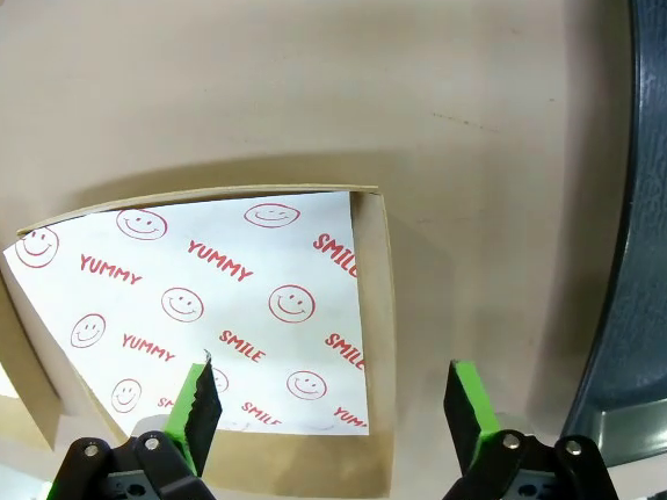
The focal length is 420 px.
1. Work out how far the spot at (x=255, y=389) is from the camera's viewpoint. Answer in m. Answer in a sentence.
The depth of the spot at (x=255, y=389) is 0.183 meters.
2. From where the camera stands, is the spot at (x=539, y=66) or the spot at (x=343, y=252) closer? Answer in a sentence.
Weighing the spot at (x=539, y=66) against the spot at (x=343, y=252) for camera distance, the nearer is the spot at (x=539, y=66).
3. Camera-to-spot at (x=544, y=176) range? Answer in m. Answer in a sentence.
Judging by eye, the spot at (x=544, y=176) is 0.130 meters from the camera.
4. What is the depth value of the spot at (x=98, y=349)? Answer in m. Answer in a sentence.
The estimated depth of the spot at (x=98, y=349) from the camera is 0.153 meters.
5. Which is nearer to us in this shot, the spot at (x=616, y=248) or the spot at (x=311, y=313)? Answer in a sentence.
In the comparison between the spot at (x=616, y=248) and the spot at (x=311, y=313), the closer to the camera is the spot at (x=616, y=248).
